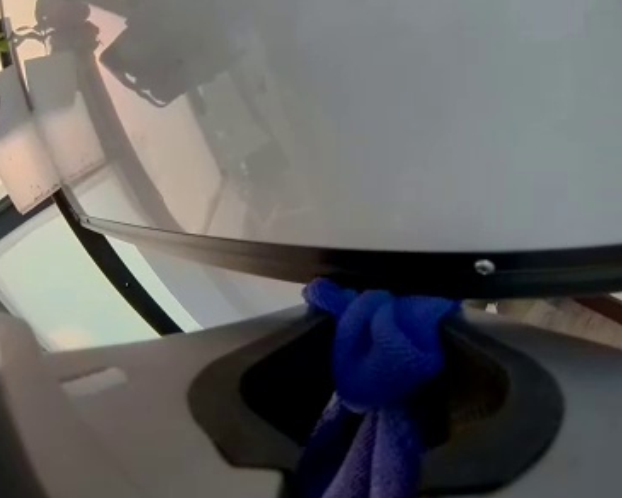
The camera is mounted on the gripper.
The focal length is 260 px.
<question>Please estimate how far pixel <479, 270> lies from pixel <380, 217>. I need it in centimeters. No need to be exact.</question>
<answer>4</answer>
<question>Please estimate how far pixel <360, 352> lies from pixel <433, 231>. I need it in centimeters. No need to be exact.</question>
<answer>5</answer>
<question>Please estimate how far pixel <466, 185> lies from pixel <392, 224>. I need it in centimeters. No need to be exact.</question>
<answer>3</answer>
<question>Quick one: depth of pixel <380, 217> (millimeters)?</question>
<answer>95</answer>
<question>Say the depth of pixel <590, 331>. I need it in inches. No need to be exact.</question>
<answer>22</answer>
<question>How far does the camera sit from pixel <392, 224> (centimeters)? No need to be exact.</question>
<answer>9</answer>
